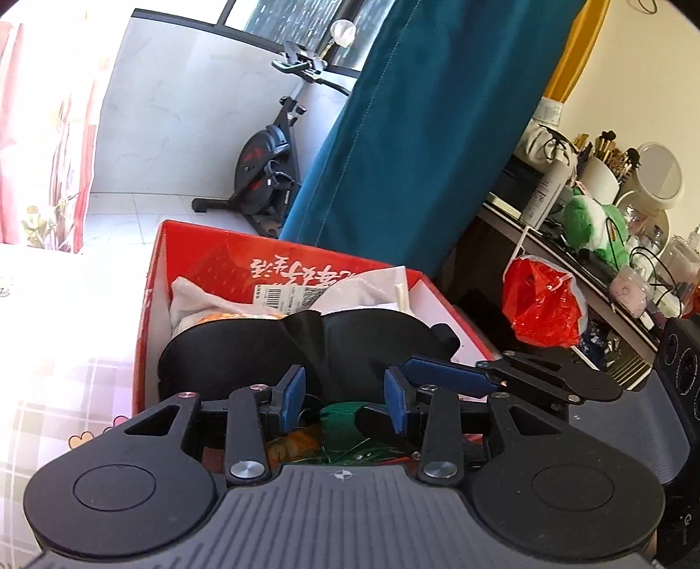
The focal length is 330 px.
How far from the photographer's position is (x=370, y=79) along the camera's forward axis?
365 mm

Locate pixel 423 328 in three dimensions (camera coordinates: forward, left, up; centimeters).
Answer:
(28.4, -7.1, -2.8)

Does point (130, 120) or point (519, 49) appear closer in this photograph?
point (519, 49)

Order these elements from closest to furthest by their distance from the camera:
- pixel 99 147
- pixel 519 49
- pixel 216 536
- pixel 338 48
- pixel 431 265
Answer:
pixel 216 536
pixel 519 49
pixel 431 265
pixel 99 147
pixel 338 48

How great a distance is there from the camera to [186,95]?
140.4cm

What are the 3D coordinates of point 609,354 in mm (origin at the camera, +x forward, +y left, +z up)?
(458, -501, -110)

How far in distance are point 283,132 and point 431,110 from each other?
1.30 metres

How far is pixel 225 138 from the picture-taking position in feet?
5.57

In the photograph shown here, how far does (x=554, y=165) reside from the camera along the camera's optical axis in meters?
0.51

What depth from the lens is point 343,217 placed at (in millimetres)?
483

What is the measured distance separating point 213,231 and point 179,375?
0.467ft

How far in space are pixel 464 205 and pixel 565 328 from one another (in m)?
0.26

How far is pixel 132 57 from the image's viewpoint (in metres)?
1.08

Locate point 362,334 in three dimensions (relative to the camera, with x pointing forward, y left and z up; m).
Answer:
(0.258, -0.015, -0.031)

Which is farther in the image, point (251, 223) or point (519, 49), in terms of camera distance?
point (251, 223)

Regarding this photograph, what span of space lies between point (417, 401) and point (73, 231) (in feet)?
3.10

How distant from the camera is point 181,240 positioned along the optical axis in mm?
263

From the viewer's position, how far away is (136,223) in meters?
1.34

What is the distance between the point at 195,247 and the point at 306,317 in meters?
0.12

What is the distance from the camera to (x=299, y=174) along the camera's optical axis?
140.4 cm

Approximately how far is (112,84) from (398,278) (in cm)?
181.9

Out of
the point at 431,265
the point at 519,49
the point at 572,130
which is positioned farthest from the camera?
the point at 572,130

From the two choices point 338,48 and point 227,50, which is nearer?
point 227,50
